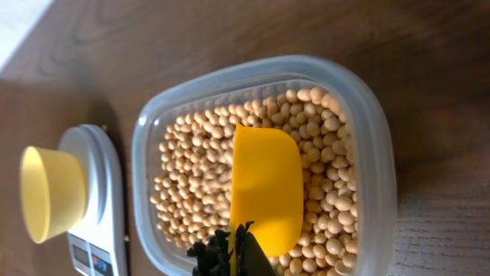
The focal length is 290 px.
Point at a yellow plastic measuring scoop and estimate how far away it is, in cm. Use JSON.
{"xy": [52, 176], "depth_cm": 31.5}
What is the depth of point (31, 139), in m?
0.653
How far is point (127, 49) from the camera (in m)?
0.348
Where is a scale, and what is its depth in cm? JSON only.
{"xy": [97, 237], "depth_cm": 36.7}
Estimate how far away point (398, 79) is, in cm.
15.5
